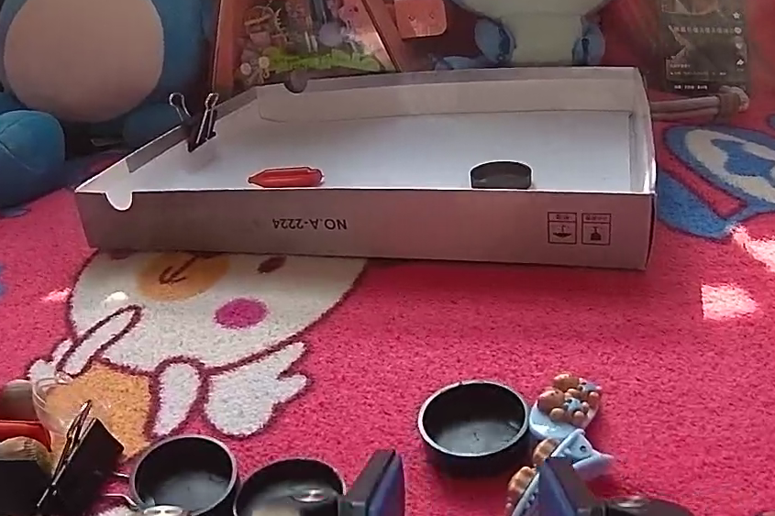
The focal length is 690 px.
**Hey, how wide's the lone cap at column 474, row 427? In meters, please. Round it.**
0.03 m

